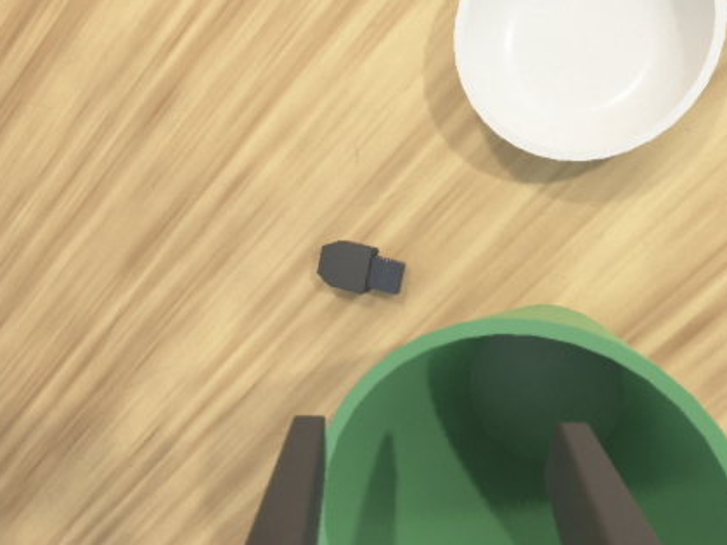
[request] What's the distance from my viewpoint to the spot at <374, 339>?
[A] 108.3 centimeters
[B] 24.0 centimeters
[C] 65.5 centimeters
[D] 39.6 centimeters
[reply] B
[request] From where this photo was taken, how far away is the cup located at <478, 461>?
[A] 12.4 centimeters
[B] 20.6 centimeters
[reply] B
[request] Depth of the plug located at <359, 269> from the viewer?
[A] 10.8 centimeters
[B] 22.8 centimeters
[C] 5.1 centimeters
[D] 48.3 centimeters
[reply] B
